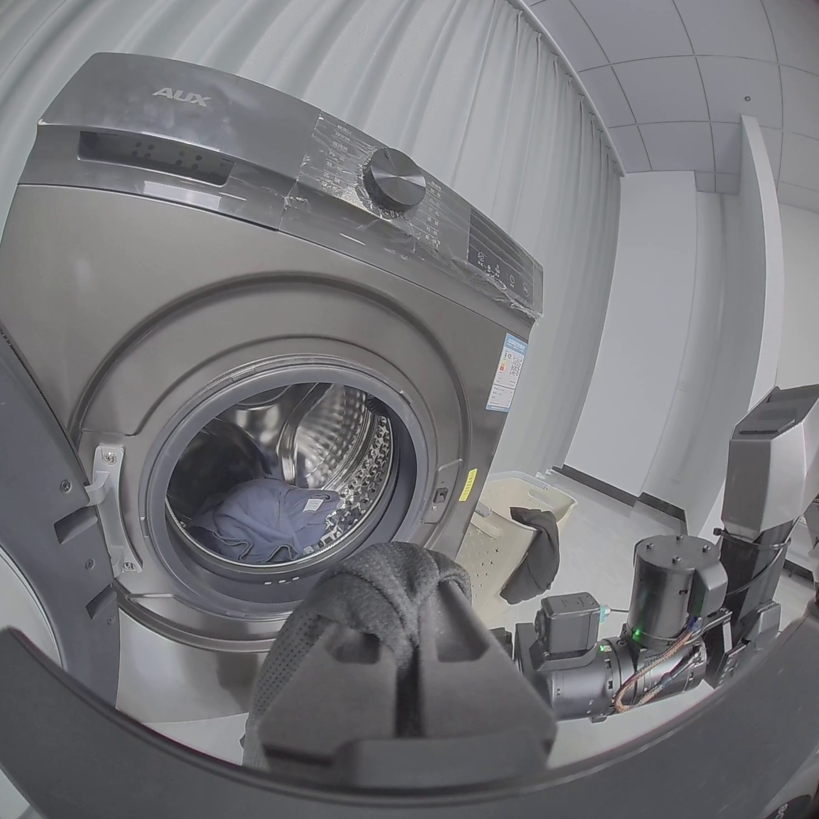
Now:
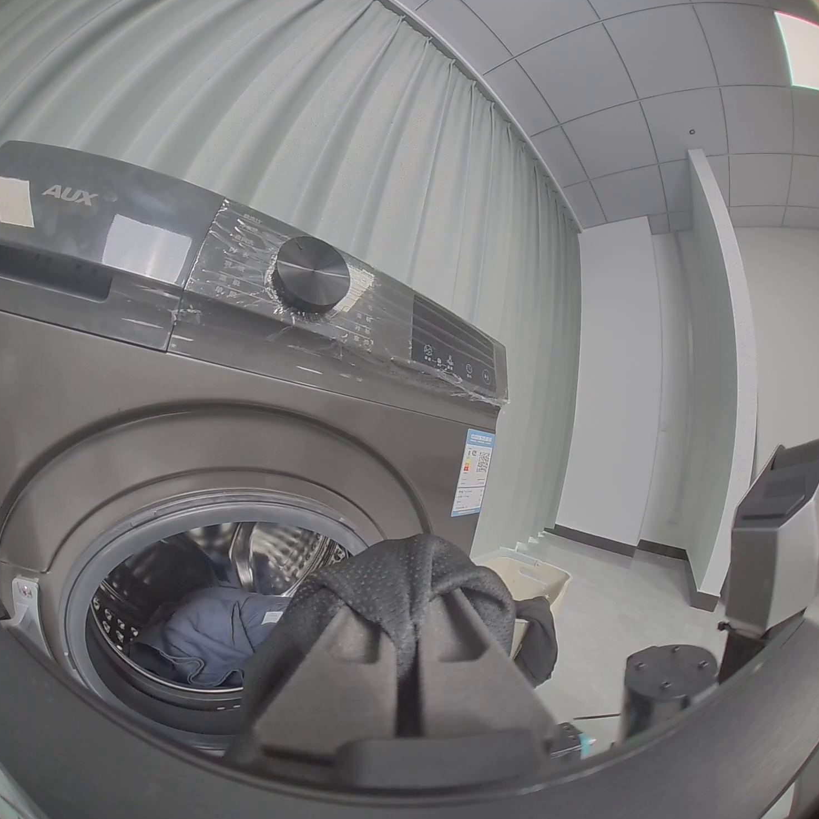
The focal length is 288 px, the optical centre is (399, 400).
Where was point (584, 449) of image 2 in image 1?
[601, 395]
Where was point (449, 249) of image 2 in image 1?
[488, 177]
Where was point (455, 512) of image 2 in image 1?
[489, 406]
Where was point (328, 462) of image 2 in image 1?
[395, 340]
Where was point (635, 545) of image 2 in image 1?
[637, 496]
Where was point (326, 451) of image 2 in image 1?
[394, 330]
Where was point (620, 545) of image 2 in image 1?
[623, 493]
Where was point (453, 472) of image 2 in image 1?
[491, 370]
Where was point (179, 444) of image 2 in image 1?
[279, 311]
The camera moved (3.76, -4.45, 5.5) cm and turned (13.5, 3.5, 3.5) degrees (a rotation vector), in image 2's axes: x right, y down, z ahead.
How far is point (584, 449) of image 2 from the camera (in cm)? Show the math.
Same point in image 1: (601, 395)
Lens distortion: too large to triangulate
Depth ≈ 210.4 cm
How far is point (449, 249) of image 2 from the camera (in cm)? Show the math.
Same point in image 1: (488, 177)
Lens distortion: too large to triangulate
Depth ≈ 111.4 cm
